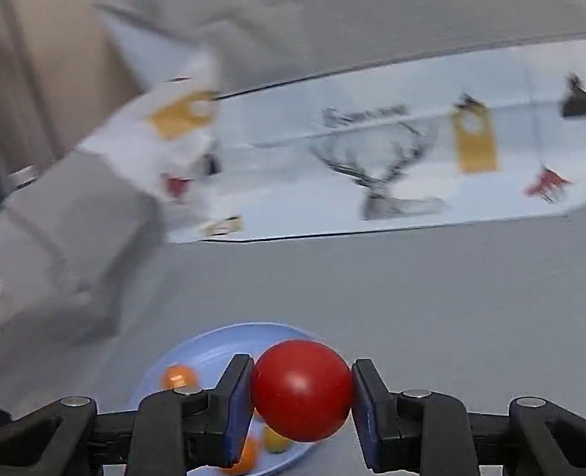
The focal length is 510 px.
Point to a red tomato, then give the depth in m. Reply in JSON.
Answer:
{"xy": [302, 391], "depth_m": 0.124}

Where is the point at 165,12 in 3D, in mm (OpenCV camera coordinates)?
(-216, -380, 790)

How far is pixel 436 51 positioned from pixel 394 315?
1.318ft

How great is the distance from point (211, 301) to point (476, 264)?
317mm

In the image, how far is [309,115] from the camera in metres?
0.78

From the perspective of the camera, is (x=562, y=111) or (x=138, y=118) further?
(x=138, y=118)

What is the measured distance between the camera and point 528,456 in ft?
0.24

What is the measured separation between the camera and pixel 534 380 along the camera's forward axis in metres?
0.40

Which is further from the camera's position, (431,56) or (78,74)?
(78,74)

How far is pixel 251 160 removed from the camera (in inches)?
32.84

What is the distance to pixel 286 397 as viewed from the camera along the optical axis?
12.4cm

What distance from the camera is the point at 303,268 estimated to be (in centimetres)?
64.4

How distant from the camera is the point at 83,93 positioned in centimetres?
110.5

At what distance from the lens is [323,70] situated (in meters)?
0.75

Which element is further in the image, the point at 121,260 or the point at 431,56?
the point at 431,56

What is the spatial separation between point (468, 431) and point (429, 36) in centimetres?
71.0

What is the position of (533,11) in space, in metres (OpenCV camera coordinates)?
(0.339, -0.325, 0.627)

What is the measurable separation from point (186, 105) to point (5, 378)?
495 millimetres
